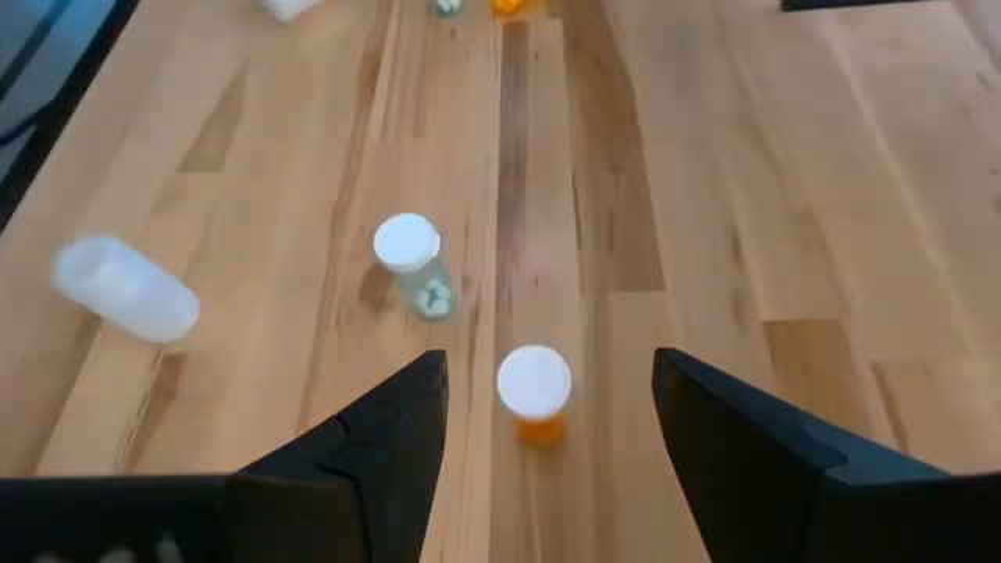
[request] Judging from the image, how far is the white bottle at pixel column 127, row 290 from the white cap at pixel column 534, row 390? A rough figure will do.
[reply] Looks like 8 in.
[request] teleop here, will the white bottle at pixel column 127, row 290 fit between the pads at 0.9 in open? (Y/N)
[reply] N.
[request] If you measured from the camera, would the white cap or the pale green bottle at pixel column 416, row 261 be closer?
[reply] The white cap is nearer.
